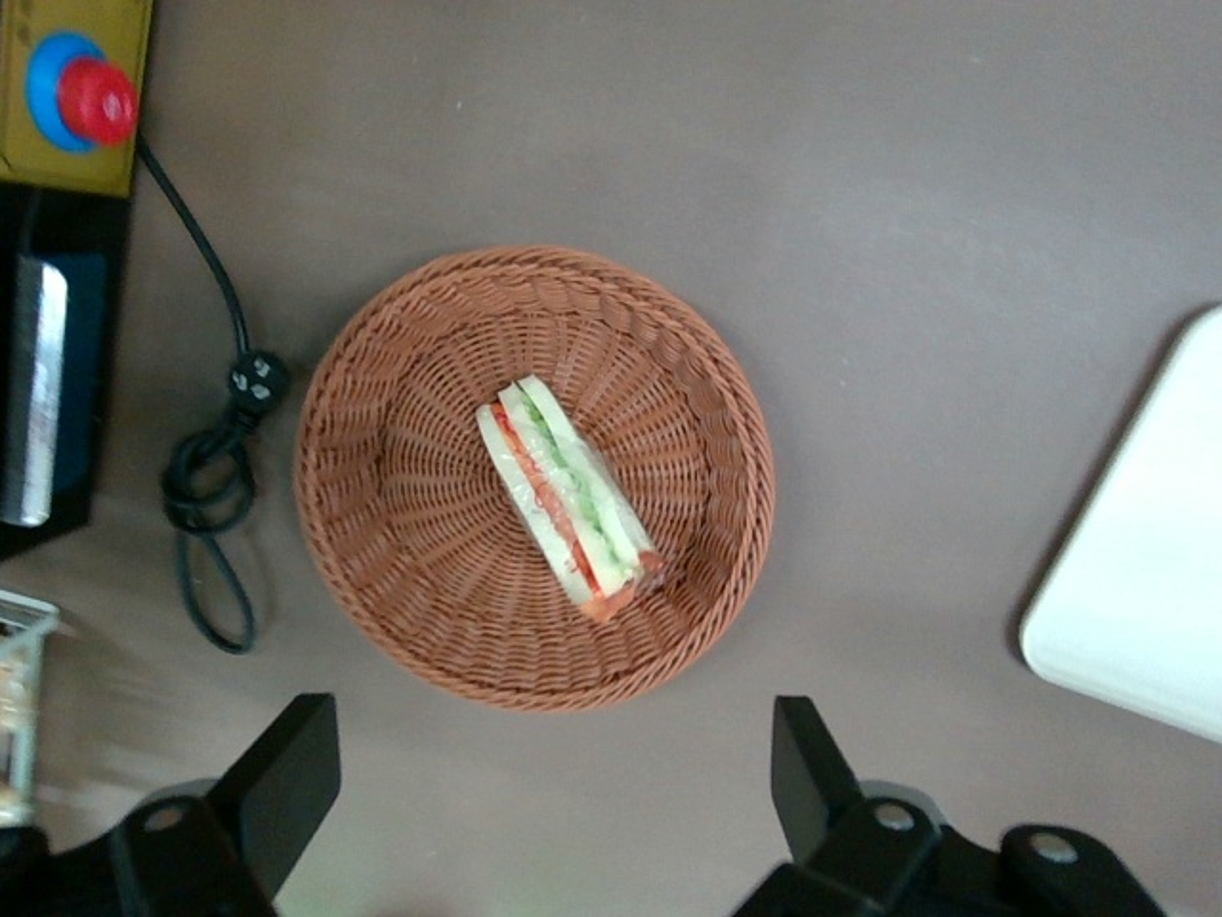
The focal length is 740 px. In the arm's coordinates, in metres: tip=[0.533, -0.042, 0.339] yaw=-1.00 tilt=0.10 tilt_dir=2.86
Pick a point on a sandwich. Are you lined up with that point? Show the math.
Sandwich: at (568, 497)
Going straight down, the gripper lands at: (629, 437)
Error right in the image ≈ -0.030 m
Error up in the image ≈ -0.019 m
Image right, in the arm's axes = (cos(yaw), sin(yaw)) = (cos(-1.00), sin(-1.00)) = (0.540, -0.841)
Image up, in the arm's axes = (-sin(yaw), cos(yaw)) = (0.841, 0.540)
Move = error right × image right + error up × image up = -0.030 × (0.540, -0.841) + (-0.019) × (0.841, 0.540) = (-0.032, 0.015) m
New position = tip + move = (0.533, -0.042) + (-0.032, 0.015) = (0.501, -0.027) m
Length of the move = √((-0.032)² + 0.015²) = 0.035 m
Lined up (within 0.02 m)? 0.035 ≥ 0.02, so no
